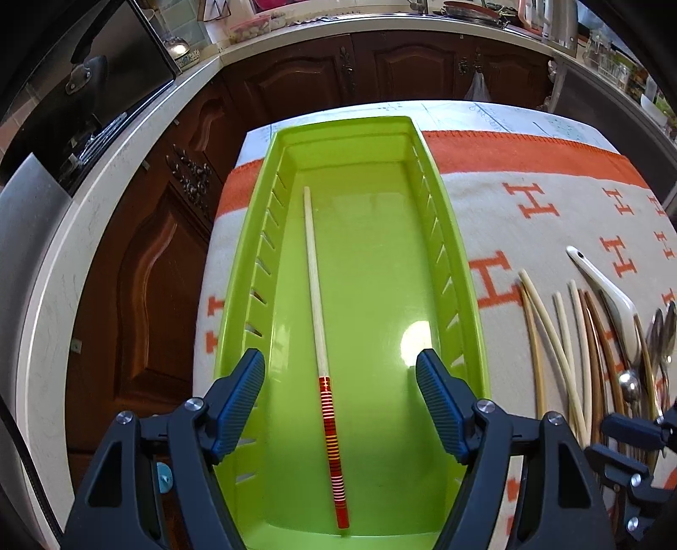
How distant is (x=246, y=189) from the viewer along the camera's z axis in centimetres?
23.5

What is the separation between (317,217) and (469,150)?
17.7cm

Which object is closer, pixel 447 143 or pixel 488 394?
pixel 488 394

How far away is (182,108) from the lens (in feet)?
1.05

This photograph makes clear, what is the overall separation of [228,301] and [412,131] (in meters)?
0.18

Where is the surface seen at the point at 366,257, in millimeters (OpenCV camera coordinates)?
(19, -19, 169)

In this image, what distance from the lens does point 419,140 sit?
0.532 ft

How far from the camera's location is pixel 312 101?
617 mm

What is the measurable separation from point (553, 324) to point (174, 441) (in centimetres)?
20.9

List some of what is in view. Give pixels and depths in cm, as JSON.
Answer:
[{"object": "green tray", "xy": [461, 271], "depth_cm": 11.3}, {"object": "red striped handle", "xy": [330, 437], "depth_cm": 12.3}]

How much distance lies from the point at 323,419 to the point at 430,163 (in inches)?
6.60

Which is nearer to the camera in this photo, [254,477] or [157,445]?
[157,445]

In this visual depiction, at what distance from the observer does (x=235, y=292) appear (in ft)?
0.41

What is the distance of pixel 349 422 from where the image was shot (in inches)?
4.98

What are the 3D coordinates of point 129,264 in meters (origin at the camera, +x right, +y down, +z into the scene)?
(-0.237, -0.025, 0.226)

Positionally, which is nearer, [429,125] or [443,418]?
[443,418]

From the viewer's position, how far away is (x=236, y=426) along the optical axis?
0.262 ft

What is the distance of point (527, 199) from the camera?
0.586 ft
